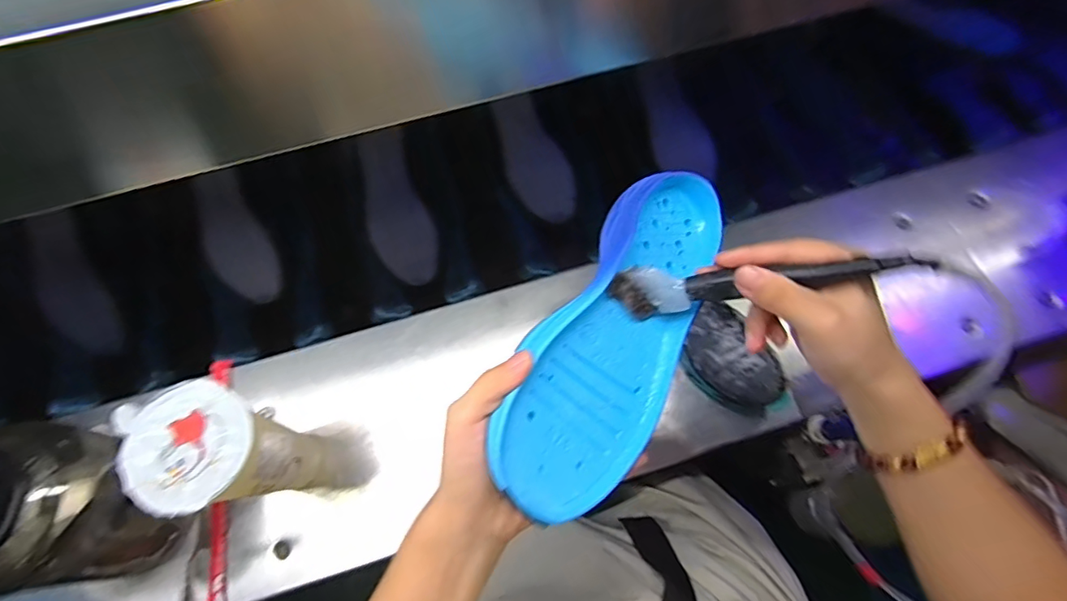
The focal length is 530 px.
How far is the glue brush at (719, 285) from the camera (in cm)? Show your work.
Edge pixels: (629, 312), (931, 259)
Real size parallel to the image plane ≈ 18.0 cm
Size in pixels = √((931 - 629)² + (312 - 259)²) = 307 px
Distance from the camera = focal length · real size / size in pixels = 530 · 18.0 / 307 = 31.1 cm
